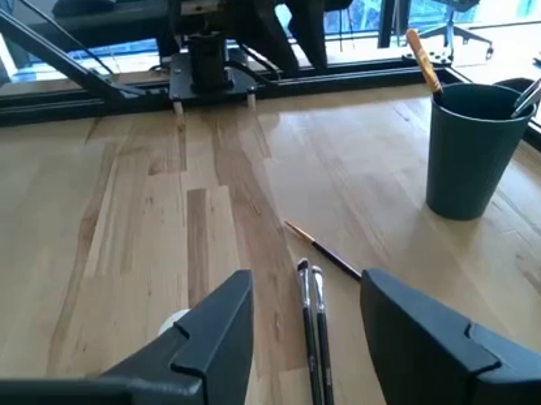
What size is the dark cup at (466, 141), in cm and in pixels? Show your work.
Actual span ≈ 12.1 cm
Opposite edges: (432, 209), (494, 86)
Span in the image = √((494 - 432)² + (209 - 86)²) = 138 px
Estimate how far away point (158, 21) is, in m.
0.866
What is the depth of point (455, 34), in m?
3.359
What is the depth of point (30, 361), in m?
0.290
